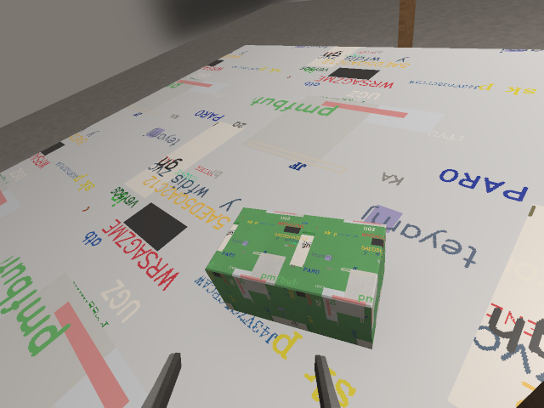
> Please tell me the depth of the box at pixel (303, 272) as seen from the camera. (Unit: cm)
16.1cm.
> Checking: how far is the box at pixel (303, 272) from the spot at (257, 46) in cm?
66.3cm.
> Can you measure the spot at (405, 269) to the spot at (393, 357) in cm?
5.9cm.
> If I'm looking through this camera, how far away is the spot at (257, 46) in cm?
69.2cm.
